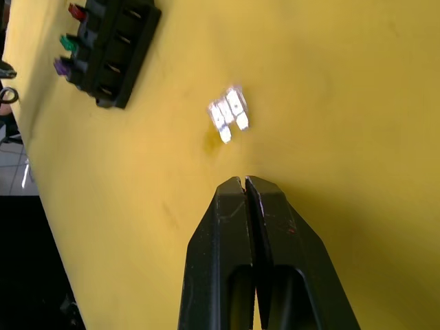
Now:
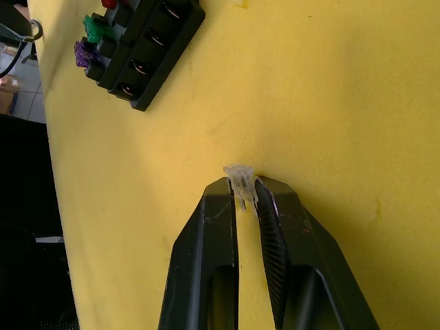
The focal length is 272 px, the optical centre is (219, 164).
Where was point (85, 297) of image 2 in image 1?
[94, 313]
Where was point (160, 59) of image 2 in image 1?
[130, 57]
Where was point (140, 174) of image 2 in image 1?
[130, 163]
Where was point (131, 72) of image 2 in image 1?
[107, 72]
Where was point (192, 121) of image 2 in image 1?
[167, 94]
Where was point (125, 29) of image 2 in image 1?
[96, 34]
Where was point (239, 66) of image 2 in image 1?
[196, 34]
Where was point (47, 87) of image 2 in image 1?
[28, 138]
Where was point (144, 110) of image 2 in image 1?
[123, 107]
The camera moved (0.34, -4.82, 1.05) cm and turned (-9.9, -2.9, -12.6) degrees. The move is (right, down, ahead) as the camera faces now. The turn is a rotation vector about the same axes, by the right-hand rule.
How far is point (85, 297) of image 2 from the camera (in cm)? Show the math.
In image 1: (94, 313)
Lens distortion: small
Corrected for the turn = (94, 313) rotated by (9.9, 2.9, 12.6) degrees = (96, 229)
Parallax in y = 229 - 297 = -68 px
Pixels from centre = 229 - 164 = 65 px
Depth = (focal length * move down - pixels from centre * move ahead) / parallax = (272 * (-4.82) - 65 * 1.05) / (-68) = (-1311.04 - 68.25) / (-68) = -1379.29 / (-68) = 20.3 cm
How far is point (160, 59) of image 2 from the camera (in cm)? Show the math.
In image 1: (130, 57)
Lens distortion: small
Corrected for the turn = (130, 57) rotated by (9.9, 2.9, 12.6) degrees = (170, -17)
Parallax in y = -17 - 59 = -76 px
Pixels from centre = -17 - 164 = -181 px
Depth = (focal length * move down - pixels from centre * move ahead) / parallax = (272 * (-4.82) - (-181) * 1.05) / (-76) = (-1311.04 - (-190.05)) / (-76) = -1120.99 / (-76) = 14.7 cm
